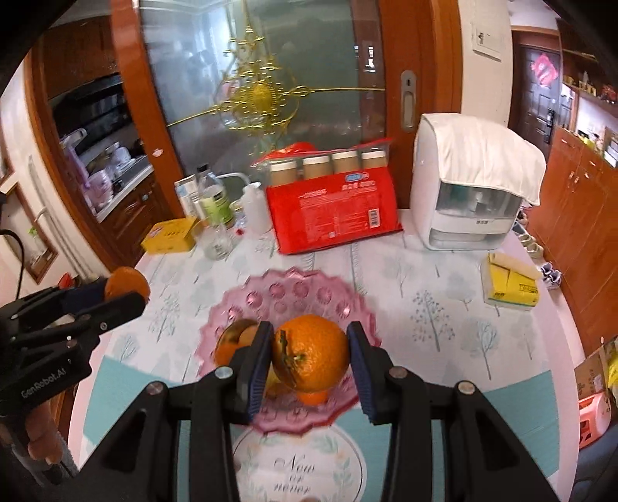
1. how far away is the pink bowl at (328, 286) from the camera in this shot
It's roughly 395 mm from the lens.
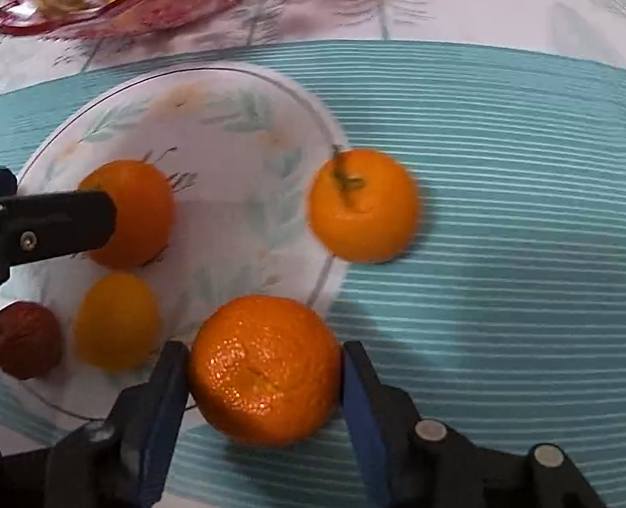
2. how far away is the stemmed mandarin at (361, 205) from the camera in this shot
It's roughly 124 mm from the lens.
